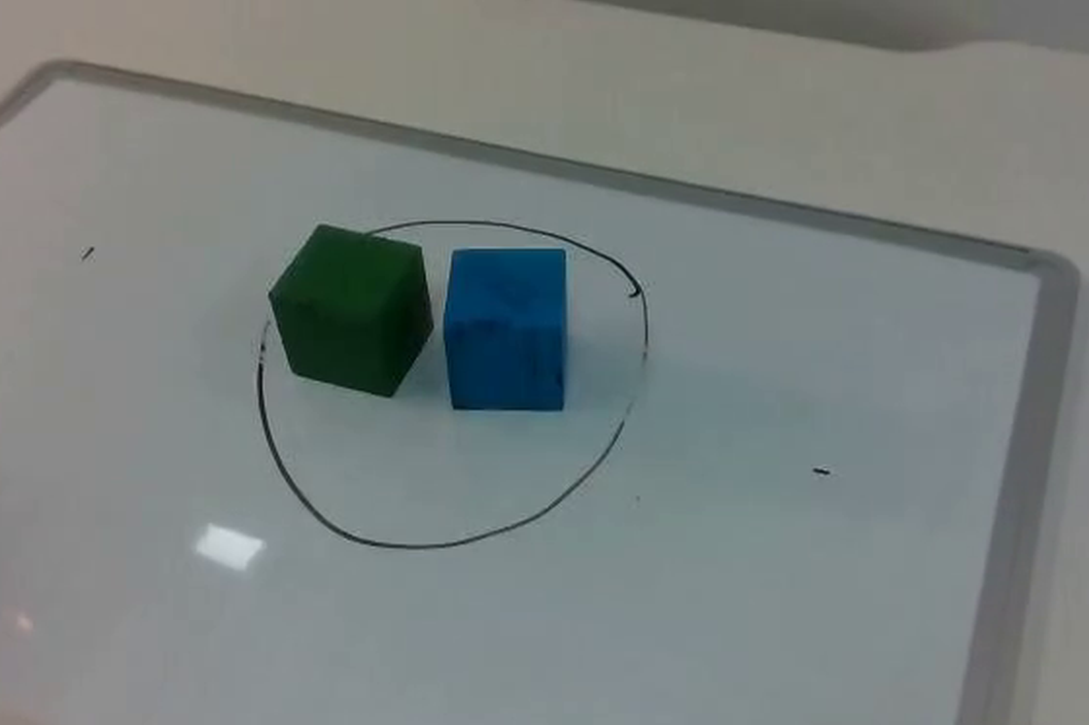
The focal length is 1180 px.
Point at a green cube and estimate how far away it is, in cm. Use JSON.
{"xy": [351, 308], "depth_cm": 49.4}
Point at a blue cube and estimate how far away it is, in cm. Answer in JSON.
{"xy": [506, 294], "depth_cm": 49.3}
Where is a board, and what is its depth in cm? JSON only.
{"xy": [590, 667], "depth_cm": 44.0}
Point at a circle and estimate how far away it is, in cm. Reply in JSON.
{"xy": [407, 473], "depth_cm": 50.4}
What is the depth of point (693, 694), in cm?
43.2
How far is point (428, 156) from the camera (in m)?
0.648
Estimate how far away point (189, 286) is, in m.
0.585
